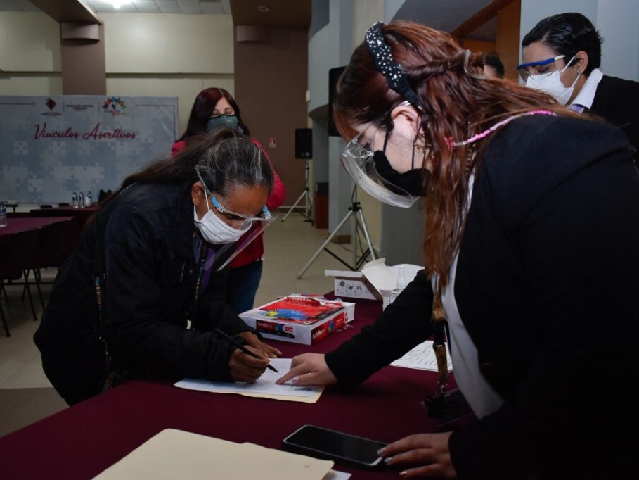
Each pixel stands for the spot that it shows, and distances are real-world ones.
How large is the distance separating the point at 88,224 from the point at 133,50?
11.0 meters

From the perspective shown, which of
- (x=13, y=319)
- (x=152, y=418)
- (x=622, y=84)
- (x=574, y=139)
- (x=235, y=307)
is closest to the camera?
(x=574, y=139)

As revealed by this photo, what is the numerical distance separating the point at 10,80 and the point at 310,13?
6.11 m

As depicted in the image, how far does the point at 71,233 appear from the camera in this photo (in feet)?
16.0

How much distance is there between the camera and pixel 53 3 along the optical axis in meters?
9.28

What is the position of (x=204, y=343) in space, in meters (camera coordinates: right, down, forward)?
(-0.24, 0.22, 1.16)

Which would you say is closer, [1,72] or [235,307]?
[235,307]

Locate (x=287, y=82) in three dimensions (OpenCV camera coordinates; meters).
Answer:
(-0.65, -3.23, 11.46)

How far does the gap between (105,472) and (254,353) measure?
0.46 meters

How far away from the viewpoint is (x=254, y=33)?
11048 millimetres

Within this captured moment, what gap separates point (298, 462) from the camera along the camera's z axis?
30.6 inches

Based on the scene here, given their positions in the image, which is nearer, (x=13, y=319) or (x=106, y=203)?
(x=106, y=203)

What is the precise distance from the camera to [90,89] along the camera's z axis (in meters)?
10.8

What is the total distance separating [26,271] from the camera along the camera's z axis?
14.7 feet

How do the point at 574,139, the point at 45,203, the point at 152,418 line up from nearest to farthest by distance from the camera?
the point at 574,139, the point at 152,418, the point at 45,203

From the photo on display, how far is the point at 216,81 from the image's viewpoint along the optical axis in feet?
38.5

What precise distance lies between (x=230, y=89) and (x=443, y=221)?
38.1 ft

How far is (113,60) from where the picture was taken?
11.1 metres

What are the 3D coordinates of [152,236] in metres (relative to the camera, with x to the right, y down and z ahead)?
(-0.37, -0.01, 1.22)

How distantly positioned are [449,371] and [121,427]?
2.30 ft

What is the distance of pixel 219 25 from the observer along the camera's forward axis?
1139cm

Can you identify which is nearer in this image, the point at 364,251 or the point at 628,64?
the point at 628,64

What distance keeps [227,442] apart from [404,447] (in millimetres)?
264
